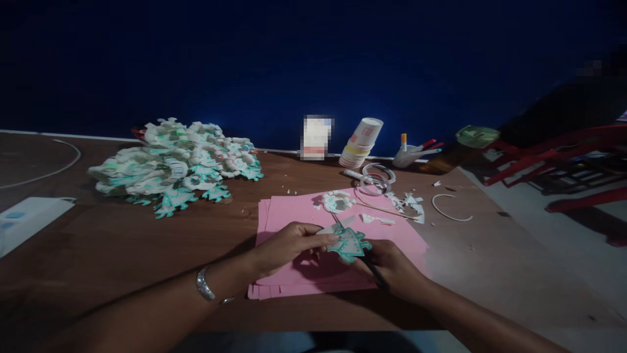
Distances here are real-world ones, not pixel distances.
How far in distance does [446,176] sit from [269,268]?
0.592m

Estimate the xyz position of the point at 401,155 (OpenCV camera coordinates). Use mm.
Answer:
(284, -90, 475)

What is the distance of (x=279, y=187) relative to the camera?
1.298 ft

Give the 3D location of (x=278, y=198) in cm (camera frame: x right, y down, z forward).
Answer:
(-6.9, 6.4, 36.9)

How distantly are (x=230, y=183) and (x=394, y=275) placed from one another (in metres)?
0.384

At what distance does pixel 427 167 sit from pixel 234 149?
23.13 inches

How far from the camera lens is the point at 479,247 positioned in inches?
12.64

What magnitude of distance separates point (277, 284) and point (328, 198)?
224 millimetres

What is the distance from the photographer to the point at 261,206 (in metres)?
0.347

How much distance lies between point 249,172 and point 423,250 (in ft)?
1.468

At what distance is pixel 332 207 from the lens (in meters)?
0.357

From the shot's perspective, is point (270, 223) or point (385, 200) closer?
point (270, 223)

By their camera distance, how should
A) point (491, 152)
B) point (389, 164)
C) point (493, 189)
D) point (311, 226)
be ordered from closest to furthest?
point (311, 226), point (389, 164), point (493, 189), point (491, 152)

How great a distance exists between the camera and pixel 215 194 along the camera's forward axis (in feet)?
1.157

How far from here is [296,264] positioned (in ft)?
0.875

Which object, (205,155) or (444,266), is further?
(205,155)

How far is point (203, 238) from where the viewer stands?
289 mm

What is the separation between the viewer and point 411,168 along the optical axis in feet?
1.690

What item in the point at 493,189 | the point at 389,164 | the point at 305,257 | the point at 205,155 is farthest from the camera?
the point at 493,189

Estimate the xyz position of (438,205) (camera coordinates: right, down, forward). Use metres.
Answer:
(0.332, 0.093, 0.398)

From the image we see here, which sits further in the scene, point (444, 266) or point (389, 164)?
point (389, 164)

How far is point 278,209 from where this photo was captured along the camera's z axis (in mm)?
345

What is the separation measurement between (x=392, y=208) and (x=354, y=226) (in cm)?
12.0
